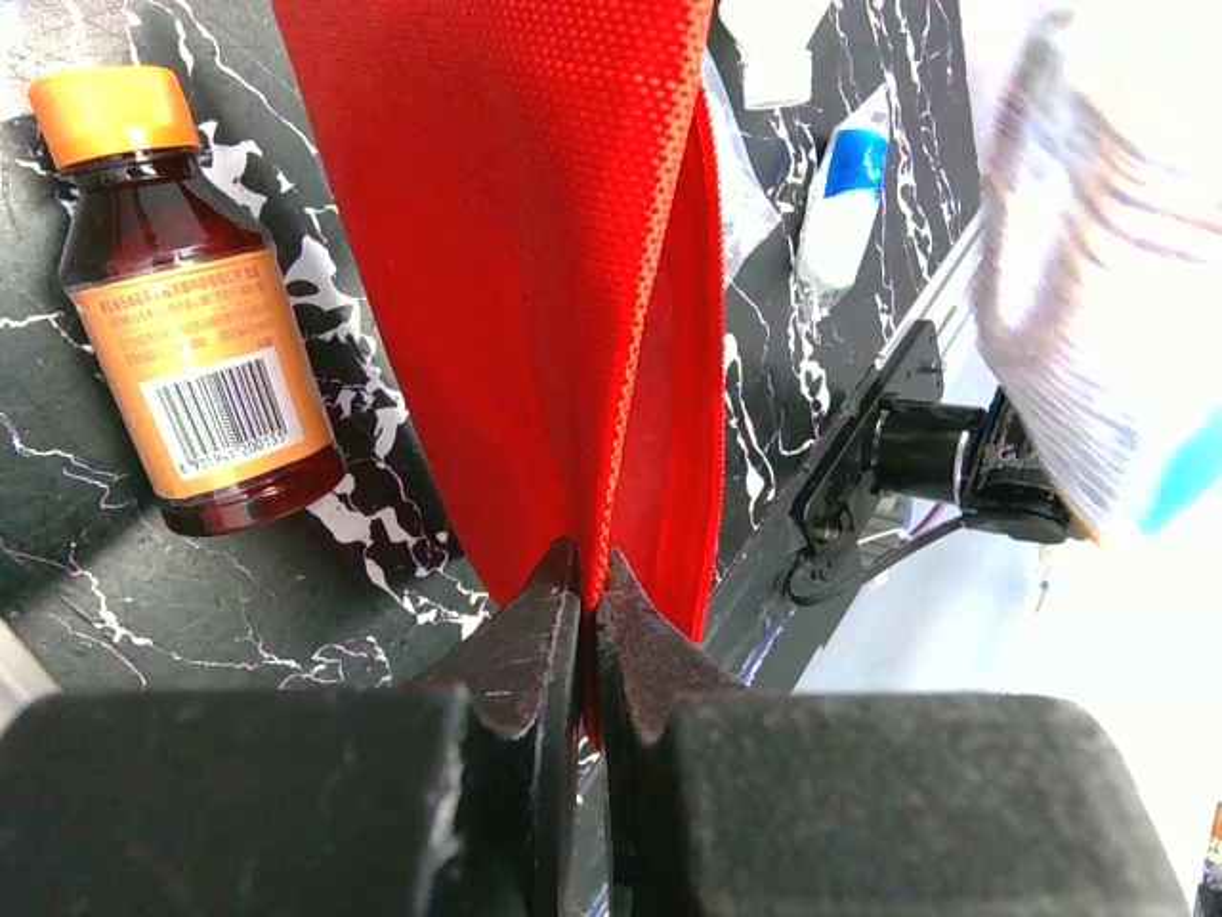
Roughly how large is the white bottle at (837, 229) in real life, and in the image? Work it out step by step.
Physical size ≈ 10.1 cm
Opposite edges: (824, 298), (863, 103)
Apparent size = √((863 − 824)² + (298 − 103)²) = 199 px
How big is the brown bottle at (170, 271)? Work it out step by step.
Physical size ≈ 9.7 cm
Opposite edges: (83, 70), (276, 516)
Apparent size = √((276 − 83)² + (516 − 70)²) = 486 px
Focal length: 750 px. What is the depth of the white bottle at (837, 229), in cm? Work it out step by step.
Distance = focal length × physical size ÷ apparent size = 750 × 10.1 ÷ 199 = 38.1 cm
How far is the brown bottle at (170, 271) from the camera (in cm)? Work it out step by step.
Distance = focal length × physical size ÷ apparent size = 750 × 9.7 ÷ 486 = 15.0 cm
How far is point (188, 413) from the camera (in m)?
0.161
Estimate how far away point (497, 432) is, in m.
0.144
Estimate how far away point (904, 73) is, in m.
0.454
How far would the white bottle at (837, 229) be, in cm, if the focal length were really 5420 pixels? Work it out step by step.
Distance = focal length × physical size ÷ apparent size = 5420 × 10.1 ÷ 199 = 275.1 cm
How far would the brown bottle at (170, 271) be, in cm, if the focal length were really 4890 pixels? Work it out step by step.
Distance = focal length × physical size ÷ apparent size = 4890 × 9.7 ÷ 486 = 97.6 cm
